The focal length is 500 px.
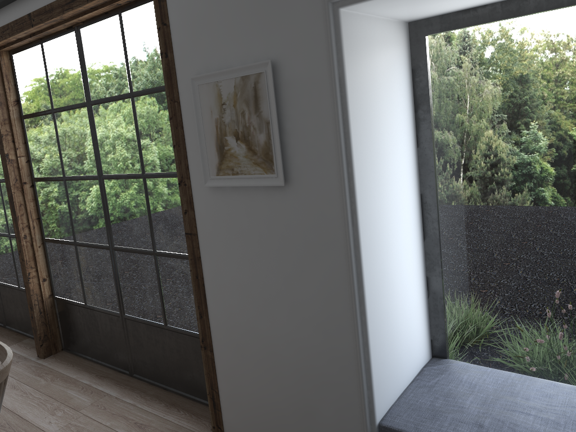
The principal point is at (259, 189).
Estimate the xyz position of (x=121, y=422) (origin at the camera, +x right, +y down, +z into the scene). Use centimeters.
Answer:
(-73, 124, 264)

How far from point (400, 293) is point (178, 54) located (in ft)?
4.53

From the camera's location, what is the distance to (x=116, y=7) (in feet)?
8.37

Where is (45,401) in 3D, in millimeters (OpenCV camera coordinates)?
(-1263, 1258, 2950)

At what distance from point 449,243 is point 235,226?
0.93 m

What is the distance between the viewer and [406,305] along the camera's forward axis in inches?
81.9

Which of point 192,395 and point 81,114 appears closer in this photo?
point 192,395

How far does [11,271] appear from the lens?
13.0 ft

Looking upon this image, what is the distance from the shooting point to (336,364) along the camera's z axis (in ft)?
6.29

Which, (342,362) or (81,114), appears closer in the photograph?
(342,362)

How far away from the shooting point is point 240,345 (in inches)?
88.0

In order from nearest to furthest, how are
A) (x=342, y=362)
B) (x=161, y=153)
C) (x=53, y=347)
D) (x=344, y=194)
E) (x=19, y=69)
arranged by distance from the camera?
(x=344, y=194) < (x=342, y=362) < (x=161, y=153) < (x=19, y=69) < (x=53, y=347)

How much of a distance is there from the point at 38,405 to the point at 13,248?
4.60 ft

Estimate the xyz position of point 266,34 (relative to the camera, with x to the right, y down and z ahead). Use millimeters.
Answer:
(26, -575, 1846)

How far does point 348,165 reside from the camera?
1.74 metres

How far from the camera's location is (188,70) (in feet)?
7.00

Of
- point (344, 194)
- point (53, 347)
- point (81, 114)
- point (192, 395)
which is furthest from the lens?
point (53, 347)

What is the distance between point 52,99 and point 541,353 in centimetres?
296

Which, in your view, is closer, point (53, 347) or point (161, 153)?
point (161, 153)

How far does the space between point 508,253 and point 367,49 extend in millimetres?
1010

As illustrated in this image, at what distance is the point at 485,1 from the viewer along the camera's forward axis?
1.83 metres

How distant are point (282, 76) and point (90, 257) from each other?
198cm

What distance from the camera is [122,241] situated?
9.58 feet
